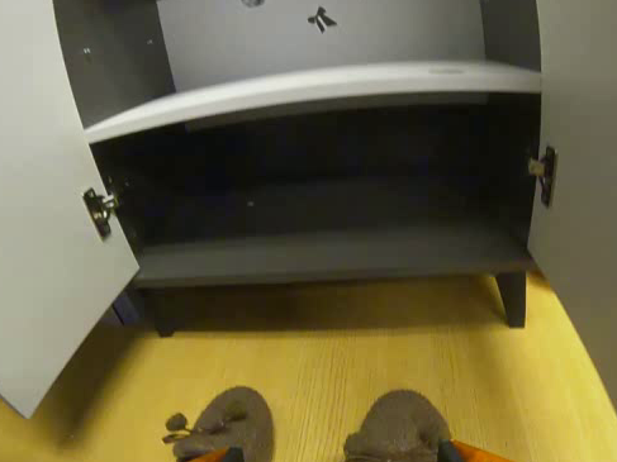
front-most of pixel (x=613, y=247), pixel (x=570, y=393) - Pixel (x=613, y=247).
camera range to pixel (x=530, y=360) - 0.39 metres.
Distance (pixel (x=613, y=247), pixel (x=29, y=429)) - 0.67 metres.
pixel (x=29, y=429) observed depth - 0.38 metres.
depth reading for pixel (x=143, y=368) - 0.48 metres.
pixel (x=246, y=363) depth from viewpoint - 0.47 metres.
